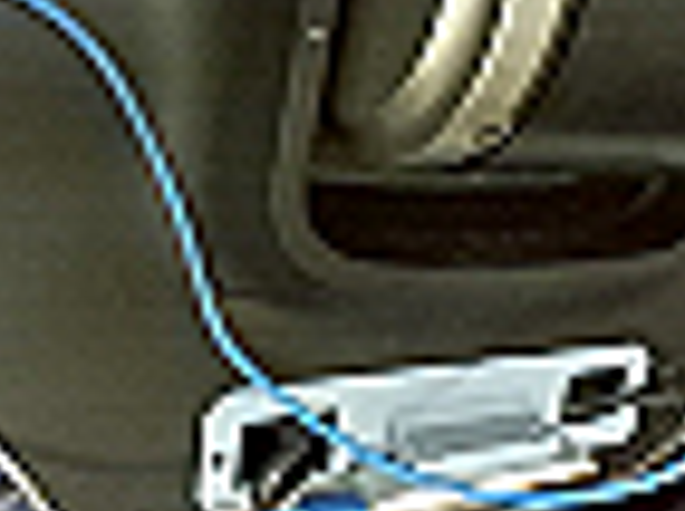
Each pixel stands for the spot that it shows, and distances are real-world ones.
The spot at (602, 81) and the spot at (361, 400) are 165 mm apart.
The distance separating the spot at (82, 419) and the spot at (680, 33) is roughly 219 mm.
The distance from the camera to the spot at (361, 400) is 340 mm.
